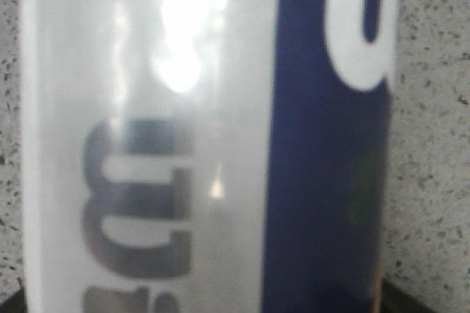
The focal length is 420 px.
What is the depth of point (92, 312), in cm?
6.8
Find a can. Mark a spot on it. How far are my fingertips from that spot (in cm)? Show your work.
Where the fingertips would meet: pixel (202, 291), depth ~ 11.7 cm
Can: pixel (205, 115), depth ~ 6.0 cm
Forward = object depth - fingertip depth = 6.0 - 11.7 = -5.7 cm
Right of the fingertips ~ -0.1 cm
Down from the fingertips ~ -4.0 cm
Distance = sqrt(forward**2 + right**2 + down**2) = sqrt((-5.7)**2 + (-0.1)**2 + (-4.0)**2) = 7.0 cm
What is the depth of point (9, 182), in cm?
13.0
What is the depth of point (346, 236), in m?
0.068
